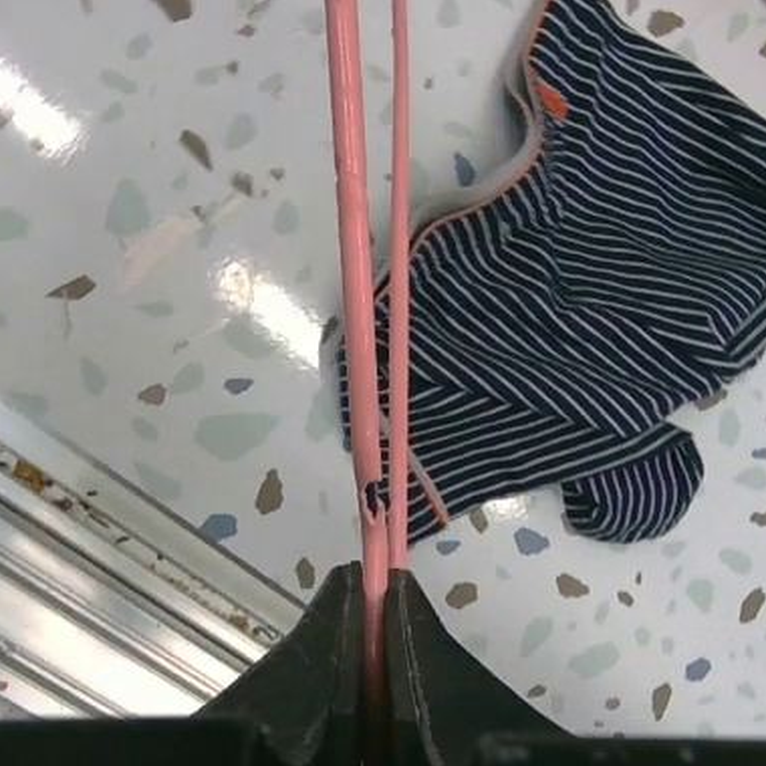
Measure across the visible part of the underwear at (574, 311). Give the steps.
True size ≈ 24.8 cm
Opposite edges: (427, 535), (723, 88)
Size in pixels = √((723 − 427)² + (535 − 88)²) = 536 px
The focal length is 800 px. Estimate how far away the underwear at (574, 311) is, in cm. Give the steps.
Distance from the camera = focal length × true size ÷ size in pixels = 800 × 24.8 ÷ 536 = 37.0 cm
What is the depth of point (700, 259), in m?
0.36
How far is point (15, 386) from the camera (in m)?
0.31
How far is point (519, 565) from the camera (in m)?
0.38
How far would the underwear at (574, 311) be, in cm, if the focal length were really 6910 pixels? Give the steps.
Distance from the camera = focal length × true size ÷ size in pixels = 6910 × 24.8 ÷ 536 = 319.7 cm
